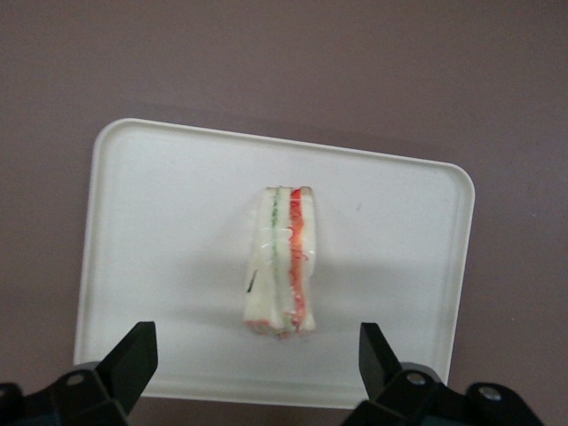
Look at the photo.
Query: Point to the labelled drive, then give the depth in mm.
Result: Not in the image
Query: Distance of the sandwich at [282, 263] from the lens, in mm? Number only.
Result: 300
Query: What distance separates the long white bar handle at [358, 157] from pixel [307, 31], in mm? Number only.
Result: Can't see any long white bar handle
